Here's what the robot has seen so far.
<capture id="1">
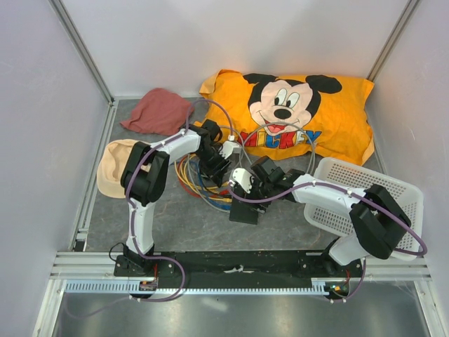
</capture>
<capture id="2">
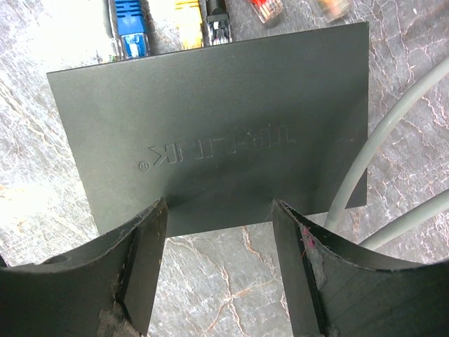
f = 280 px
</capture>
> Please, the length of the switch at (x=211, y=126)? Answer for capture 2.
approximately 15.8 cm
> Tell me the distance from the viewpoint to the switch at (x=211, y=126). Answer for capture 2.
approximately 14.3 cm
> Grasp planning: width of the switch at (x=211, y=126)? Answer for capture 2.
approximately 9.8 cm
